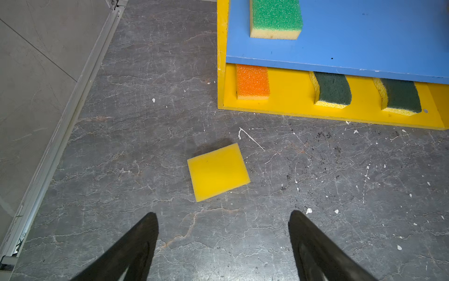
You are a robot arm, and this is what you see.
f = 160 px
- Does hugging the right side of the frame give less or more clearance from the blue board at pixel (371, 38) than hugging the left side?
= less
- Suppose you tipped the photo onto its side so its top edge faced right. Which of the yellow rectangular foam sponge at pixel (219, 173) or the green sponge at pixel (275, 16) would sit nearer the left edge?
= the yellow rectangular foam sponge
- If the camera had to face away from the blue board at pixel (371, 38), which way would it rotate, left or right?
= left
- Would the green sponge at pixel (275, 16) need a longer hook than the orange sponge at pixel (253, 86) to pull it in to the camera?
= no
